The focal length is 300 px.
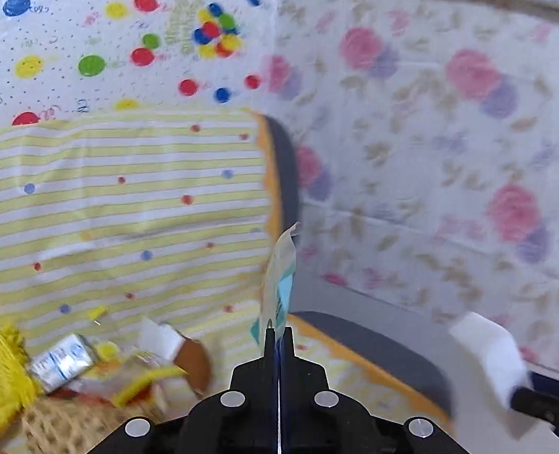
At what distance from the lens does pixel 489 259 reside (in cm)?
48.5

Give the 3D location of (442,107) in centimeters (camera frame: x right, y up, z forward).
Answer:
(31.4, 24.3, 50.1)

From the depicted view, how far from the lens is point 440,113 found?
0.51 m

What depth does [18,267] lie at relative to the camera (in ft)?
0.85

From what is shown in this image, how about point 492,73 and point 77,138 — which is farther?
point 492,73

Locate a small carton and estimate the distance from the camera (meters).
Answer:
(64, 361), 0.253 meters

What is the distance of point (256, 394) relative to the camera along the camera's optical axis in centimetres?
7.4

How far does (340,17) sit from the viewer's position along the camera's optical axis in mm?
589

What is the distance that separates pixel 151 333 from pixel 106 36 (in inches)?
20.77

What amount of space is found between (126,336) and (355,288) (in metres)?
0.52

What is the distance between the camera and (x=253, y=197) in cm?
47.8

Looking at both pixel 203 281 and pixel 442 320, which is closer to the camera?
pixel 203 281

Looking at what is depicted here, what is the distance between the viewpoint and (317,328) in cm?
46.2

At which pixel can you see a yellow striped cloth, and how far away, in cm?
(92, 213), 32.6 cm

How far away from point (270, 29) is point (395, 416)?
878mm

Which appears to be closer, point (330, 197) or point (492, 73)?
point (492, 73)

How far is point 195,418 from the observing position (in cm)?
5.9

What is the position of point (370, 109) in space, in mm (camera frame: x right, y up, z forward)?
(195, 258, 604)

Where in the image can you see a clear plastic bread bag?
[281,280]

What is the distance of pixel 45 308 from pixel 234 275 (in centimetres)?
29.4
